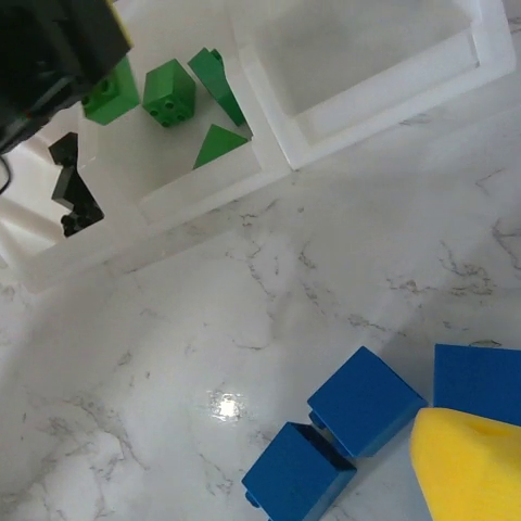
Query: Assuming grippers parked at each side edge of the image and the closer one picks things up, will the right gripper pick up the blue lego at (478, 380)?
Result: yes
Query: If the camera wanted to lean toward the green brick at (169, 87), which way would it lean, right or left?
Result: left
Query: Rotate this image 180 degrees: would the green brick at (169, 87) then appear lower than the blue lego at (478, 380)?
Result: yes
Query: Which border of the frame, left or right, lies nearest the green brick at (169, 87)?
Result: left
